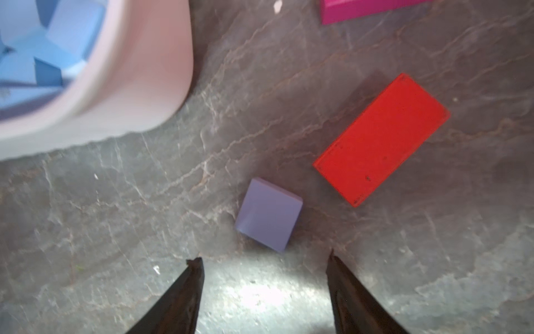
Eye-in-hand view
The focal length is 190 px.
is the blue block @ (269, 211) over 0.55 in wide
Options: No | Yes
Yes
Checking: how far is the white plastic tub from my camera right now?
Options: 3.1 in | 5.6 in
3.1 in
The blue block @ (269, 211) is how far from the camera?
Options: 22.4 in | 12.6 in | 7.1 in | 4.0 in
4.0 in
